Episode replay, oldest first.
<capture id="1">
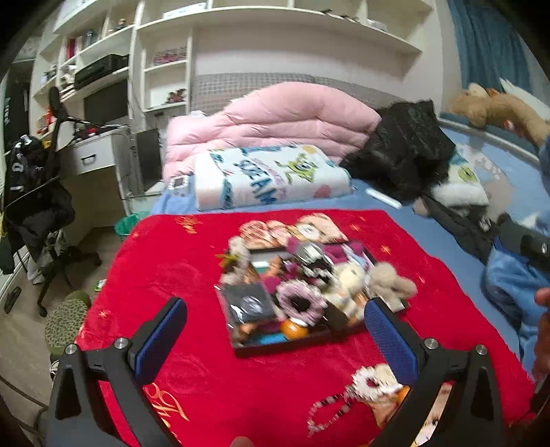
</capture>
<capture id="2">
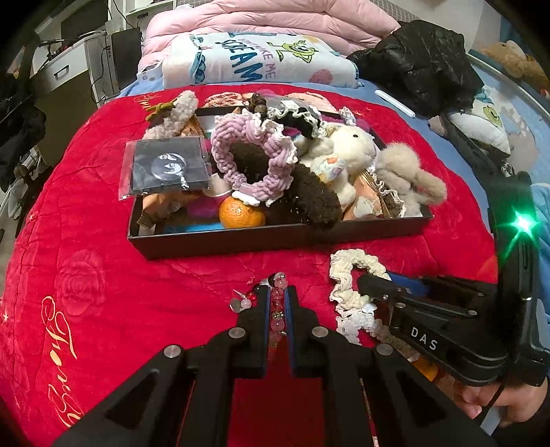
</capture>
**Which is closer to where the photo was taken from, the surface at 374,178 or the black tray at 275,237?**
black tray at 275,237

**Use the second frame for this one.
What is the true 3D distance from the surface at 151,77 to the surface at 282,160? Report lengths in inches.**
26

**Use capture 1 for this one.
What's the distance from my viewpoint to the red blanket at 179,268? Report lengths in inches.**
16

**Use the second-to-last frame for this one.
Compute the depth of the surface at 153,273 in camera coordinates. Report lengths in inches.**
16

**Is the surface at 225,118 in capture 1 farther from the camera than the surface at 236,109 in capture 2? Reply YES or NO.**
YES.

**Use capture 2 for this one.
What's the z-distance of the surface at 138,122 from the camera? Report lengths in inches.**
11

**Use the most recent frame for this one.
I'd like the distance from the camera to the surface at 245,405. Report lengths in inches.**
4

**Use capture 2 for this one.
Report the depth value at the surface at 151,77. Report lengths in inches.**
17

